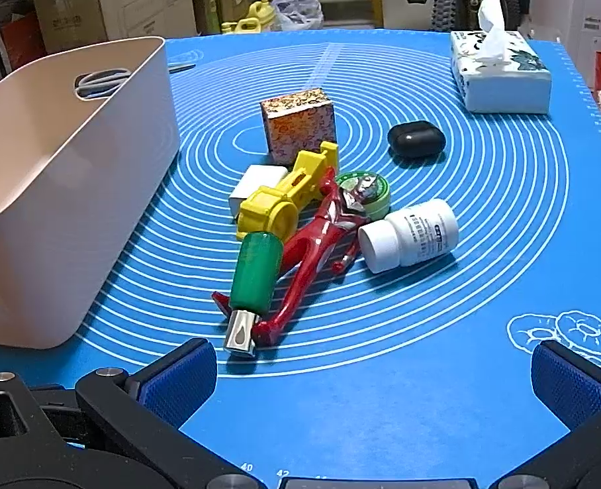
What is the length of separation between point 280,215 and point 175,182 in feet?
0.521

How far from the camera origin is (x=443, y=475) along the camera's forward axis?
0.221 meters

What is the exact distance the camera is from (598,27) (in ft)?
4.050

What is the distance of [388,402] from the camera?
0.258 metres

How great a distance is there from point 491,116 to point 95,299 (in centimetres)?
40.7

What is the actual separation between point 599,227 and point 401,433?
22.7 centimetres

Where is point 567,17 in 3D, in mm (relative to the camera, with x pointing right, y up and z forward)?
(830, 734, 1298)

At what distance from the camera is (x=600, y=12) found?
119.9cm

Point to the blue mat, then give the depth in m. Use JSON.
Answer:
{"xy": [418, 401], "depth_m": 0.256}

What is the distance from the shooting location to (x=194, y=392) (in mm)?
123

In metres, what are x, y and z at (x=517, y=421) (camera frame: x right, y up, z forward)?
(0.112, -0.096, 0.234)

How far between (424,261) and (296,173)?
117 millimetres

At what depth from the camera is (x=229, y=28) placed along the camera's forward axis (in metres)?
1.603

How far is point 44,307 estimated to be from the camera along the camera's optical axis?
0.938 feet

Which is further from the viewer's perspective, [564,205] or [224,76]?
[224,76]

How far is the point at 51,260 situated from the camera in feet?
0.926

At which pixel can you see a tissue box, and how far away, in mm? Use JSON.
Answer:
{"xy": [500, 72], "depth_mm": 444}

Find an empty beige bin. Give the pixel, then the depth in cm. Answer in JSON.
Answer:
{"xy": [20, 196], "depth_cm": 24.7}

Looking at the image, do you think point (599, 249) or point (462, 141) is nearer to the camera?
point (599, 249)

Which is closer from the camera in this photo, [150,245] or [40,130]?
[150,245]
